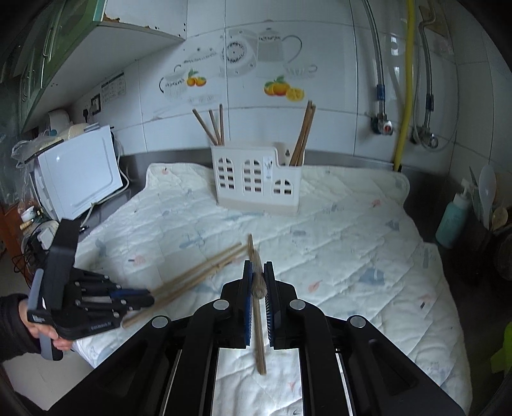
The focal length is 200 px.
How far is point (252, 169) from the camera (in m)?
0.386
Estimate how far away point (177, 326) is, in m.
0.071
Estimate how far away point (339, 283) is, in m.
0.251
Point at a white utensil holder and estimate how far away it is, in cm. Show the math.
Location: (256, 186)
Endpoints: (214, 179), (301, 181)
Size in pixels = sqrt((301 - 214)**2 + (181 - 179)**2) = 87 px
Physical size ~ 18.9 cm
Depth = focal length * physical size / size in pixels = 200 * 18.9 / 87 = 43.4 cm
